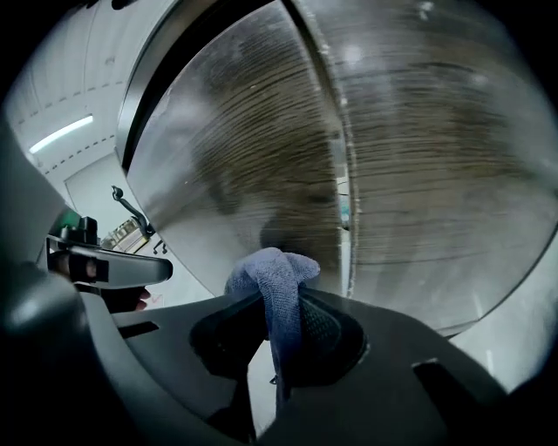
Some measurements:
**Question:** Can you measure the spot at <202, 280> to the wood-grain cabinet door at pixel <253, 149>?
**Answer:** I get 33.1 cm.

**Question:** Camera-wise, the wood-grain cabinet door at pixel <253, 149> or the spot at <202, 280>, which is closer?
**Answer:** The closer one is the wood-grain cabinet door at pixel <253, 149>.

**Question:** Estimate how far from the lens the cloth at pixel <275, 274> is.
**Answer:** Around 8.7 cm.

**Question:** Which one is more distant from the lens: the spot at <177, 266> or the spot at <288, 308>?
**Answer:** The spot at <177, 266>.

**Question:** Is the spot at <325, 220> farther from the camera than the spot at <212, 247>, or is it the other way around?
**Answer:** The spot at <212, 247> sits farther back.

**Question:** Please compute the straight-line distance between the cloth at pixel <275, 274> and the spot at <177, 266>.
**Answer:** The distance is about 146.2 cm.

